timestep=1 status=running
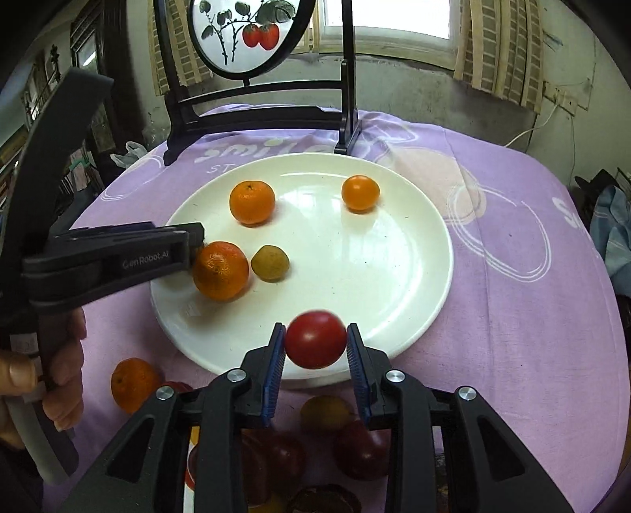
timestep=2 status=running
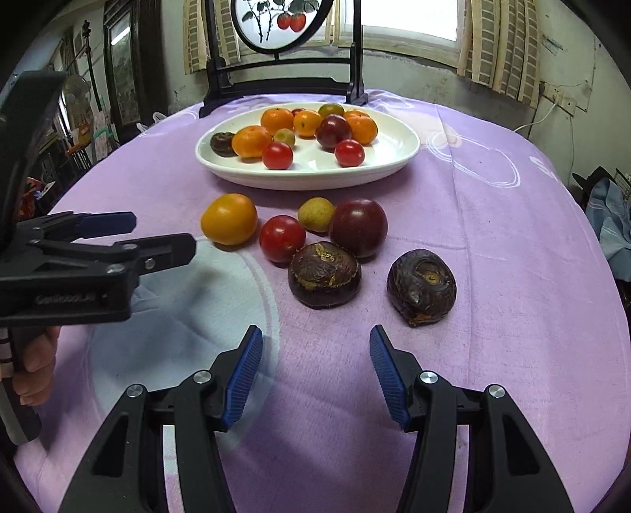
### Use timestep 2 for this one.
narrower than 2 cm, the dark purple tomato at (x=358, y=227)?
no

